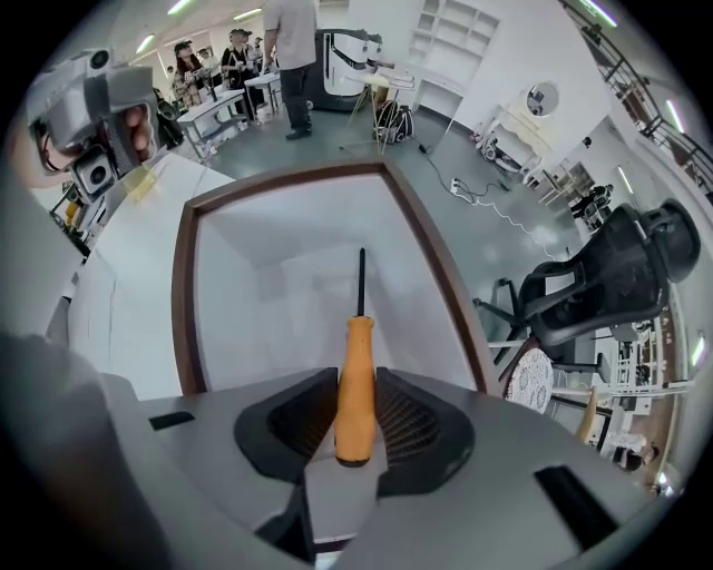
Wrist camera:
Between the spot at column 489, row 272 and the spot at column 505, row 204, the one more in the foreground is the spot at column 489, row 272.
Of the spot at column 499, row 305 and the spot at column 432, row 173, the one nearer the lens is the spot at column 499, row 305.
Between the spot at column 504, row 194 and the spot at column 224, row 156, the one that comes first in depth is the spot at column 224, row 156.
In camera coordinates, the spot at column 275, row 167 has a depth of 45.2 inches.
